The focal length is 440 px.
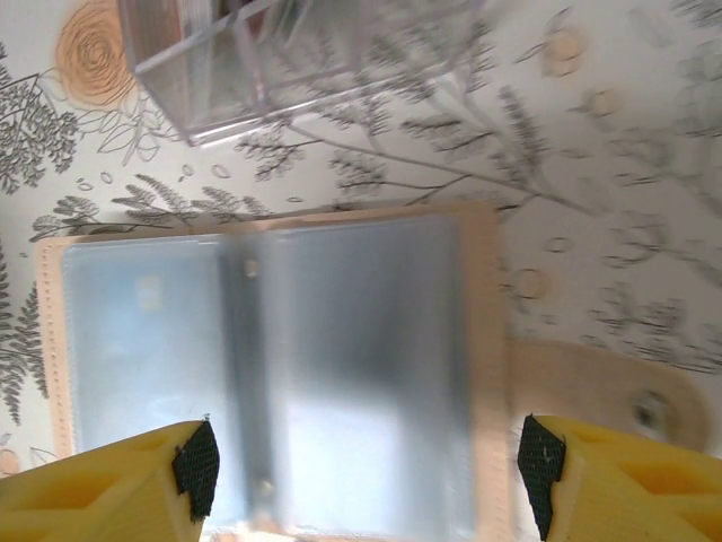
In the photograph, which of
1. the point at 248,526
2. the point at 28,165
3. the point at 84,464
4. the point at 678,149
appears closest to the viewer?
the point at 84,464

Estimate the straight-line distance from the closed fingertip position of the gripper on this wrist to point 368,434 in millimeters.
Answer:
50

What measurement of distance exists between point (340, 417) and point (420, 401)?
27mm

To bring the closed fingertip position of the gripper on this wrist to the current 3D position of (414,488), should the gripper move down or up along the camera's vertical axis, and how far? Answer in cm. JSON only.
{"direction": "down", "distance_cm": 3.3}

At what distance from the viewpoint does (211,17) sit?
0.313 feet

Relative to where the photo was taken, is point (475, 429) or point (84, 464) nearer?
point (84, 464)

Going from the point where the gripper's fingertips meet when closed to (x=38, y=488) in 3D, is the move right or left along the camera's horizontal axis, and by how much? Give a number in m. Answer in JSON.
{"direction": "left", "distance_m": 0.049}

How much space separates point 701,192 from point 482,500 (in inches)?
4.25

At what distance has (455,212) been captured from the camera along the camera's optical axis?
13.4 cm

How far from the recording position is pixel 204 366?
13.9 cm

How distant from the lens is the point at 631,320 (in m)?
0.123

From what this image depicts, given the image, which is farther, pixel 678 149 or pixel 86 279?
pixel 86 279

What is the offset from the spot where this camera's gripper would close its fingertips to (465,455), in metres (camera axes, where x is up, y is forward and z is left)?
(-0.021, 0.041, -0.030)

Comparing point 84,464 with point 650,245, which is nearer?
point 84,464

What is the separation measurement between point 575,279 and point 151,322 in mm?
131

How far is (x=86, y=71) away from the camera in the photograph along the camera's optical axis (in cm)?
16.4

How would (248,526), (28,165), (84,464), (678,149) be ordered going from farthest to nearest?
1. (28,165)
2. (248,526)
3. (678,149)
4. (84,464)

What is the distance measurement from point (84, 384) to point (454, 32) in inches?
6.53

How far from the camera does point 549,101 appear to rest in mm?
127

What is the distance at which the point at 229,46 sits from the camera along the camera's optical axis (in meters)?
0.106

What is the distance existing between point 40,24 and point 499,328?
0.669 ft

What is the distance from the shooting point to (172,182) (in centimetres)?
15.6

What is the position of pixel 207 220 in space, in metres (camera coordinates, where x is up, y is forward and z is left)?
(0.017, 0.154, 0.055)

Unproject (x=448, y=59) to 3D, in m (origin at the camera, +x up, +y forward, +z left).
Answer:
(0.064, 0.133, -0.026)

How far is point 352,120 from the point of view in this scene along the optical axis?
141 mm

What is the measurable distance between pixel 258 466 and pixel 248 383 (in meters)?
0.028

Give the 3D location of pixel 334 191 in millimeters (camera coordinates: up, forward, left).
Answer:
(26, 142, 10)
